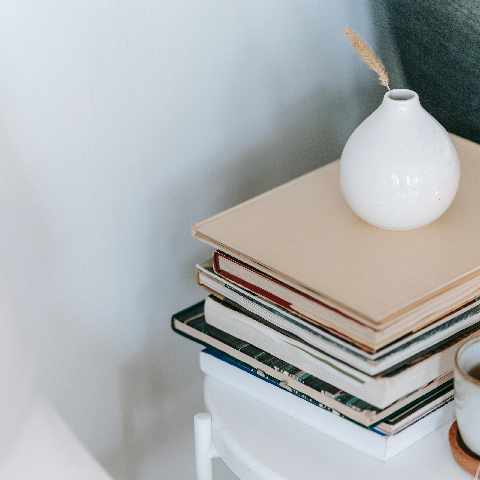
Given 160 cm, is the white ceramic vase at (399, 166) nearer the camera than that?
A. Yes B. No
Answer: A
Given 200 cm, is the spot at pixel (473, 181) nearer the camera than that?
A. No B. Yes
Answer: B
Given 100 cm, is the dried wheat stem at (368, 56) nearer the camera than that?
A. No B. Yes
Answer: B
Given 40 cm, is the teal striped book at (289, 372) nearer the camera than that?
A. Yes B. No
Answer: B
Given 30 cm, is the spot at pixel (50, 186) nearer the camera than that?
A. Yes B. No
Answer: B
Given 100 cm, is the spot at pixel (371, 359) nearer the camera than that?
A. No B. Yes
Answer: B
